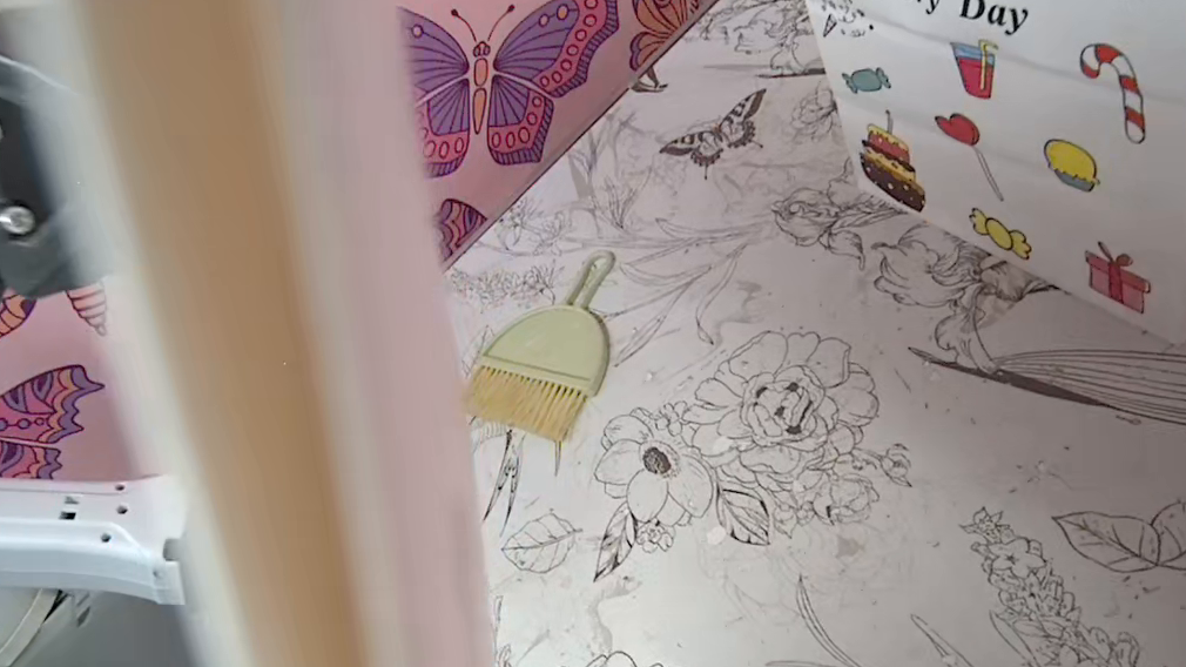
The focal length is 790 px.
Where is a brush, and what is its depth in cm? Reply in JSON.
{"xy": [540, 364], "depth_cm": 61.6}
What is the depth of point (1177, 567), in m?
0.336
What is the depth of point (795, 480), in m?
0.451
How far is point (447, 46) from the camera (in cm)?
73.9
